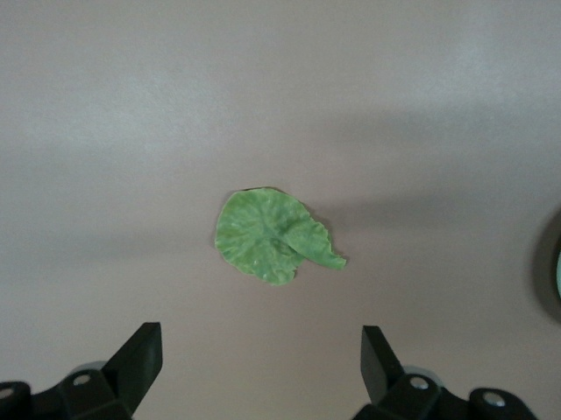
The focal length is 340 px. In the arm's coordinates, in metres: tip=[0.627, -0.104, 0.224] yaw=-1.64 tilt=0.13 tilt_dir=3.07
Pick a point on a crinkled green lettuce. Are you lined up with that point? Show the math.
Crinkled green lettuce: at (271, 236)
Spot straight below the gripper: (273, 227)
Error right in the picture ≈ -0.003 m
Error up in the picture ≈ -0.011 m
Picture right, in the arm's axes = (cos(yaw), sin(yaw)) = (cos(-1.64), sin(-1.64)) = (-0.069, -0.998)
Picture up, in the arm's axes = (-sin(yaw), cos(yaw)) = (0.998, -0.069)
Move = error right · picture right + error up · picture up = -0.003 · (-0.069, -0.998) + (-0.011) · (0.998, -0.069) = (-0.011, 0.004) m
Goal = tip + move = (0.627, -0.104) + (-0.011, 0.004) = (0.616, -0.100) m
Length of the move = √((-0.011)² + 0.004²) = 0.012 m
Lined up (within 0.02 m)? 0.012 < 0.02, so yes
